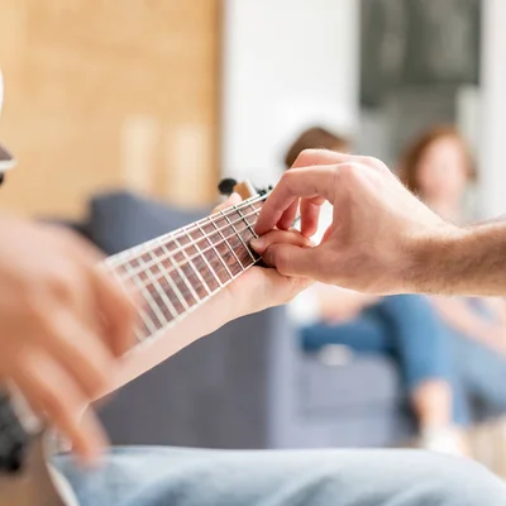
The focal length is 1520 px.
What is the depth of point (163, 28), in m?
6.050
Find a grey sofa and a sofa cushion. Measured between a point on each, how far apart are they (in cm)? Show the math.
Grey sofa: pixel (243, 372), depth ≈ 422.2 cm
Sofa cushion: pixel (133, 220), depth ≈ 415.3 cm
Offset in the image plane ≈ 52.1 cm
Depth offset = 422.2 - 415.3 = 6.9 cm
Straight-line distance = √(offset in the image plane² + depth offset²) = √(52.1² + 6.9²) = 52.6 cm
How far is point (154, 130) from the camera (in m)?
5.976
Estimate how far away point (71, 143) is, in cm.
561.7
